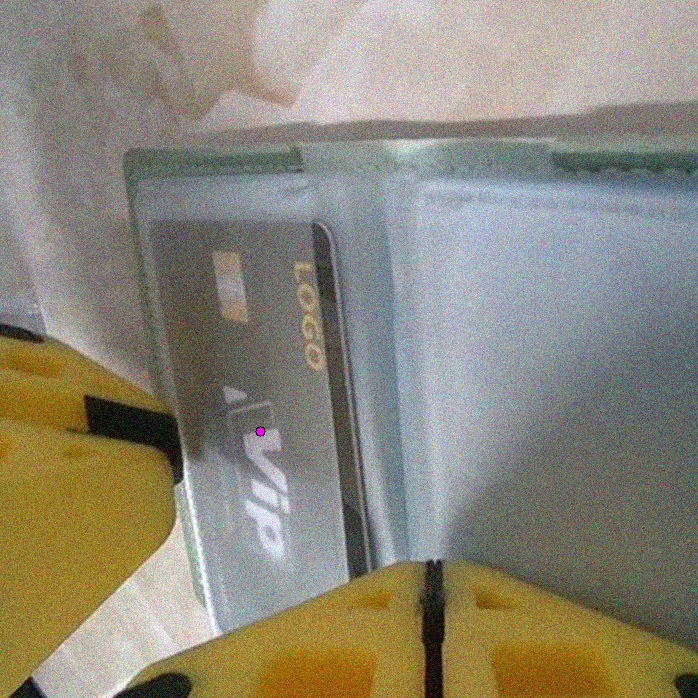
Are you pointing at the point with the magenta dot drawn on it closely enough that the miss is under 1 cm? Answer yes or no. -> no
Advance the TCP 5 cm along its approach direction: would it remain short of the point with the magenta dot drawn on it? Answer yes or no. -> no
